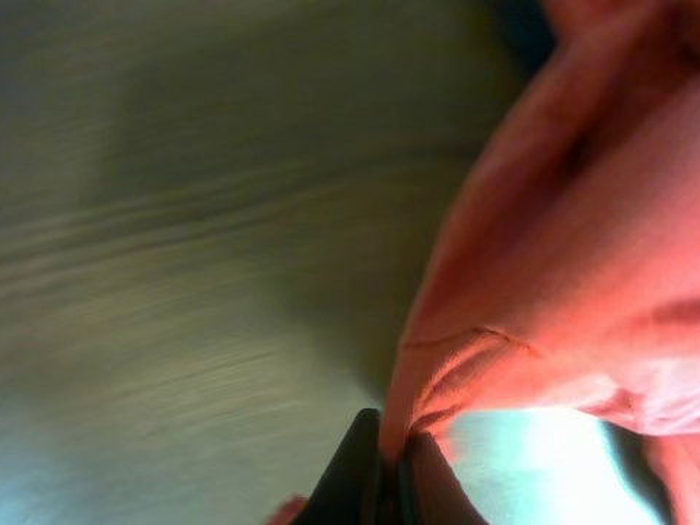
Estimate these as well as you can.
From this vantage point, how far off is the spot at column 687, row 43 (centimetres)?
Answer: approx. 21.6 cm
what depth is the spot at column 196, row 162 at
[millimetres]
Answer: approx. 255 mm
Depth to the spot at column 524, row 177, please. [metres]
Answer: approx. 0.237 m
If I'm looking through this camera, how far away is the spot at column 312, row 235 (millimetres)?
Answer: approx. 260 mm
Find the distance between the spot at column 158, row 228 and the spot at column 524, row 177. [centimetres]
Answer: approx. 19.4 cm
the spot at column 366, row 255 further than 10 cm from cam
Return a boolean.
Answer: true
